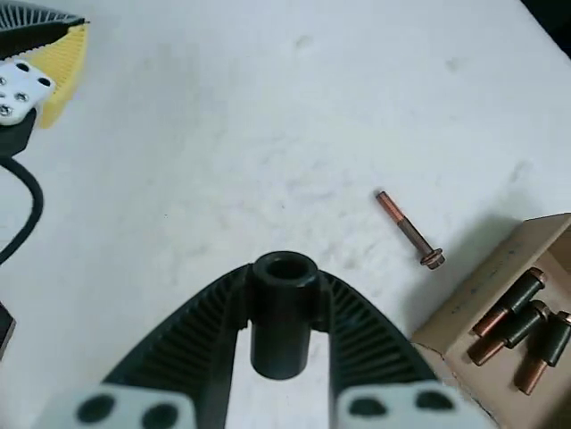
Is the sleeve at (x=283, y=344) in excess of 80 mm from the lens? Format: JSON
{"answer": true}
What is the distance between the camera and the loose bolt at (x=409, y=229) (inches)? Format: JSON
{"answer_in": 12.5}
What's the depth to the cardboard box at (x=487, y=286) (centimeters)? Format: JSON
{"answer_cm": 29.4}
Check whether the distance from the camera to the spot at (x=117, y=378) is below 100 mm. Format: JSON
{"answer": true}
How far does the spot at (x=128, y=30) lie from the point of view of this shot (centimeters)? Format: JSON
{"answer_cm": 30.8}
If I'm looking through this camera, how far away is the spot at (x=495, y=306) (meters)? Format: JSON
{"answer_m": 0.319}
